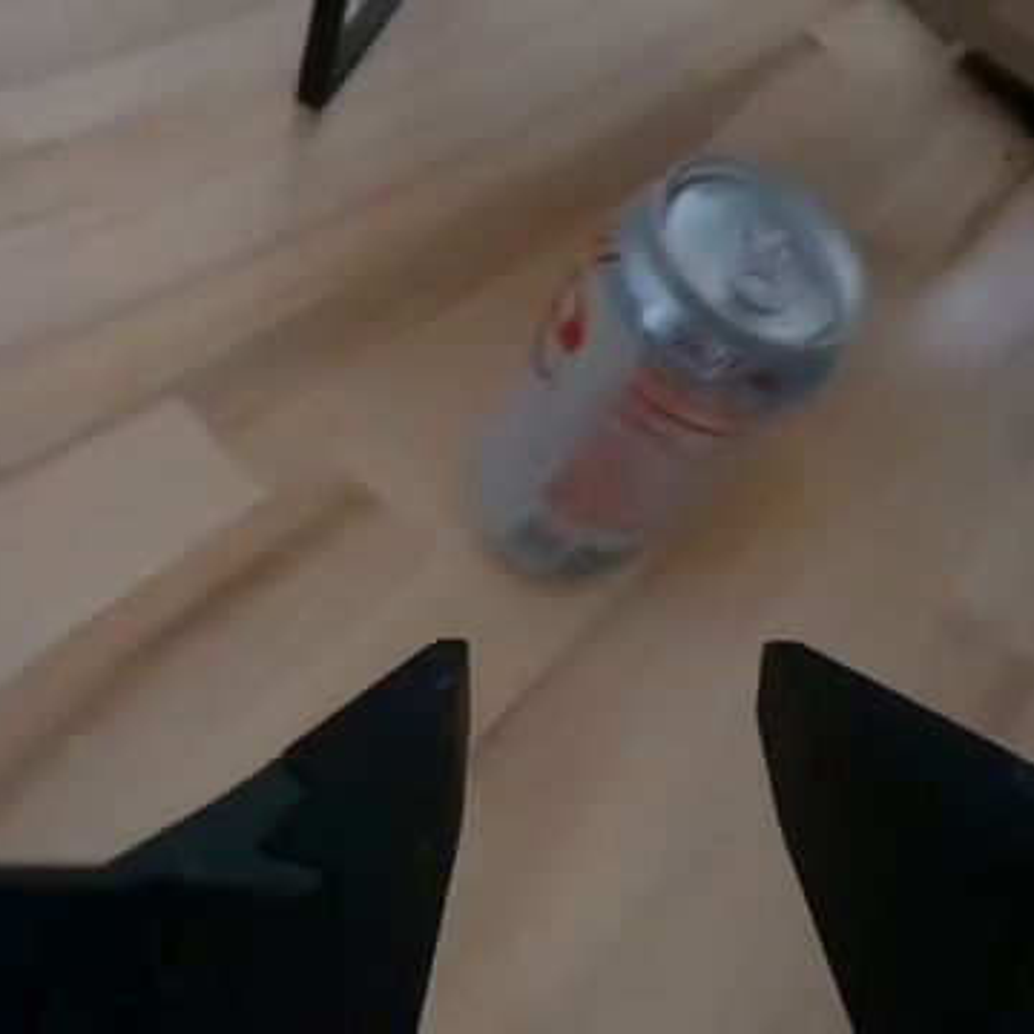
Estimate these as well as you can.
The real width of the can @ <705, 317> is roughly 2.2 inches.
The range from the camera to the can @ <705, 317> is 7.8 inches.
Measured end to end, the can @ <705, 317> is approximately 5.2 inches.
